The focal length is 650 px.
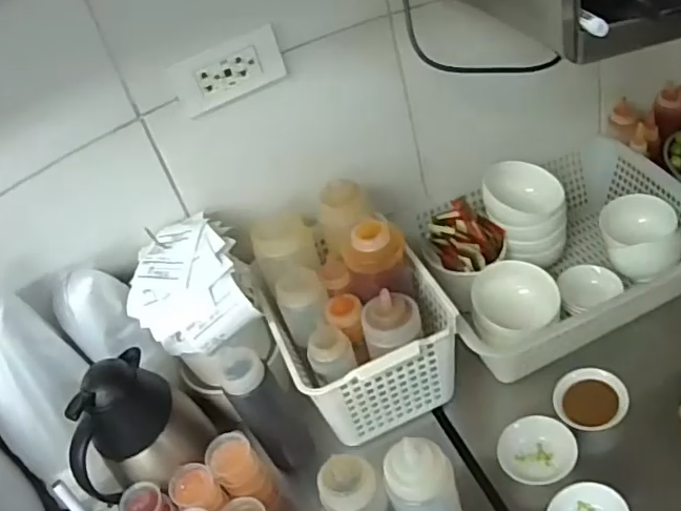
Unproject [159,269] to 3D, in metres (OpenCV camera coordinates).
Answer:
(-0.204, 0.011, 0.713)

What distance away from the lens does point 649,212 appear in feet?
2.636

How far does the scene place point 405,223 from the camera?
2.896 ft

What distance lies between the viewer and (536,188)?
32.71 inches

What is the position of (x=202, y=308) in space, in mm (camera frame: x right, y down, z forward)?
(-148, 54, 683)

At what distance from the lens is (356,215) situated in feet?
2.461

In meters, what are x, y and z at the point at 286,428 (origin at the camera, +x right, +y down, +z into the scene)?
(-0.066, 0.207, 0.758)

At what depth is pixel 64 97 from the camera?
637 mm

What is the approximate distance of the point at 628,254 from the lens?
0.792 meters

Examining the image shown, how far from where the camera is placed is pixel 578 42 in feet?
1.555

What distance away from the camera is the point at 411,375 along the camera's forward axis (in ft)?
2.271

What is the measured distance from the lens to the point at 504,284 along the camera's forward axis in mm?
769
